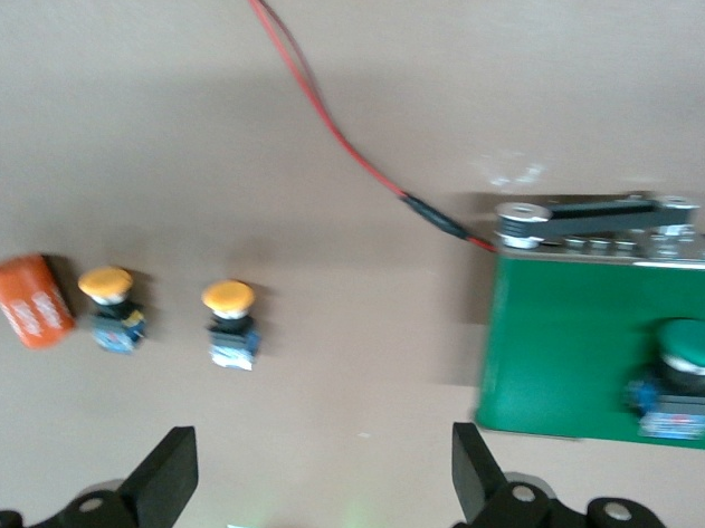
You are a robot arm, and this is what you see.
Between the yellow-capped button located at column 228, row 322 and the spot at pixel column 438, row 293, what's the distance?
Approximately 0.182 meters
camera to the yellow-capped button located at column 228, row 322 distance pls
Approximately 0.375 meters
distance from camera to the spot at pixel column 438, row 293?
Approximately 0.362 meters
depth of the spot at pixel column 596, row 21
Approximately 0.260 meters
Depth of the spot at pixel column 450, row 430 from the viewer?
Approximately 0.434 meters
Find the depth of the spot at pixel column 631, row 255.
Approximately 0.257 meters
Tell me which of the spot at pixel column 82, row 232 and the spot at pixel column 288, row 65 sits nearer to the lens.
The spot at pixel column 288, row 65
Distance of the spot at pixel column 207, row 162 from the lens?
Approximately 0.339 meters
